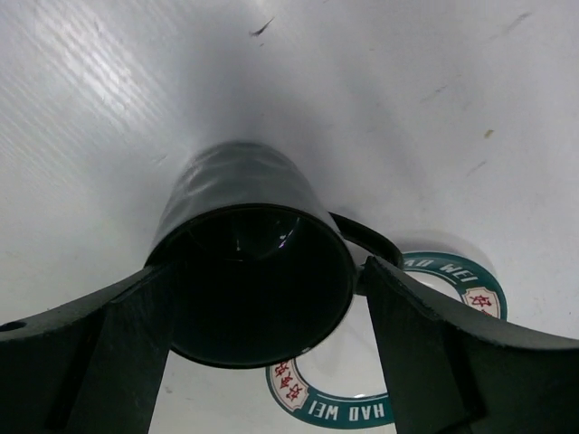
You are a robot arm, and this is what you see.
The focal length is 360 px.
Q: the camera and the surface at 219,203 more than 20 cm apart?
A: no
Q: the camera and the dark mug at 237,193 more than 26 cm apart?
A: no
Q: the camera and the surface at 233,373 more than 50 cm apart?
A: no
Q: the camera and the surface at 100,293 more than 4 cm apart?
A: yes
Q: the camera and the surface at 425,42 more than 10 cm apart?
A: yes
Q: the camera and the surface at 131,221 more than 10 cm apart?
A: yes
